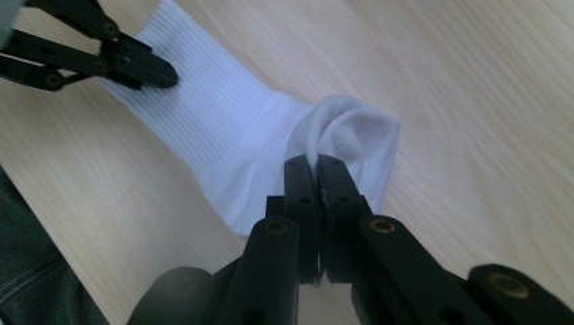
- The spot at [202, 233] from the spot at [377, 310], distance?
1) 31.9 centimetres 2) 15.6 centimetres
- 2) 15.6 centimetres
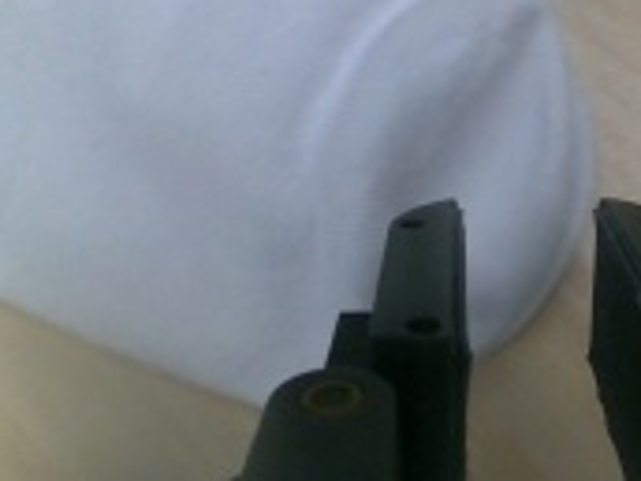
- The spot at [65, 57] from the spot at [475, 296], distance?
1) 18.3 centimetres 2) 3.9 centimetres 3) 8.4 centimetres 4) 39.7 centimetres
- 3) 8.4 centimetres
